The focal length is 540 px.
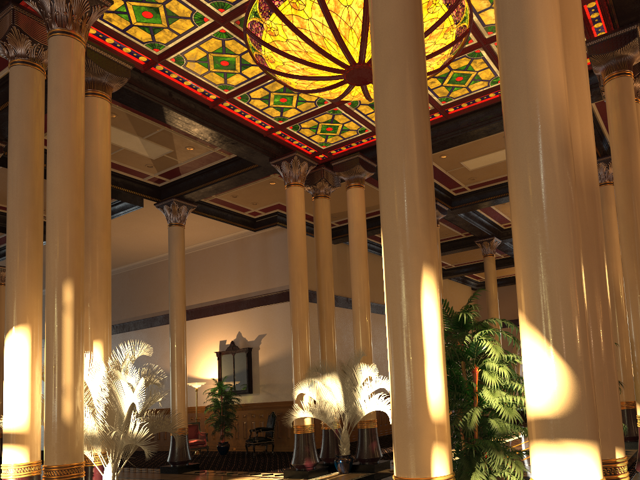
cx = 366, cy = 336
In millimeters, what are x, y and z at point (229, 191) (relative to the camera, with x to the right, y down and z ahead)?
(-3090, -3321, 12425)

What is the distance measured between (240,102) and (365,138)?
2.44 metres

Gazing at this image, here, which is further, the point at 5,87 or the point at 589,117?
the point at 5,87

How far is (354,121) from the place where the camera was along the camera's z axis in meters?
9.57

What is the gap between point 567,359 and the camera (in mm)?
2711

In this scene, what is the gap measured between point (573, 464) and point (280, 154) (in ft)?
29.8

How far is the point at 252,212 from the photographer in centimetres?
1392

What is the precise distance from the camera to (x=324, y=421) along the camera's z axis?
9.69 meters

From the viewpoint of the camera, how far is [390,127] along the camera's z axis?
333cm

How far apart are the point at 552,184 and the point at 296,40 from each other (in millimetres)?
5148

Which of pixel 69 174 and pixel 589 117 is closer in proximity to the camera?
pixel 589 117

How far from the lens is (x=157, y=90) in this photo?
8.04m

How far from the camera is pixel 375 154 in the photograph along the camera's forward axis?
10.6 metres

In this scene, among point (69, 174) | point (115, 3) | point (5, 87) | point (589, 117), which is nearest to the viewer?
point (589, 117)

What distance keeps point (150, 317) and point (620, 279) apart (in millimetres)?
13989

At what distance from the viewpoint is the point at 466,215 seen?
48.0ft

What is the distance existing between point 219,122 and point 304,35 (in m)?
2.99

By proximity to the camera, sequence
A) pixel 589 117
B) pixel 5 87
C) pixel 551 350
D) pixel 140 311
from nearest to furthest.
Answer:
1. pixel 551 350
2. pixel 589 117
3. pixel 5 87
4. pixel 140 311

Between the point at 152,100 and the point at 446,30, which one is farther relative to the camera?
the point at 152,100

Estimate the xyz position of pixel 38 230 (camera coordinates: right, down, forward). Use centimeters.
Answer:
(-363, -118, 605)

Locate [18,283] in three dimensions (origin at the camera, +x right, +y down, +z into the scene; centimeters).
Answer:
(-372, -57, 585)

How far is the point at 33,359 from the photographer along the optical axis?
5.86 m

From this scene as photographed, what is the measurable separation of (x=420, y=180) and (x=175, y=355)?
952 centimetres
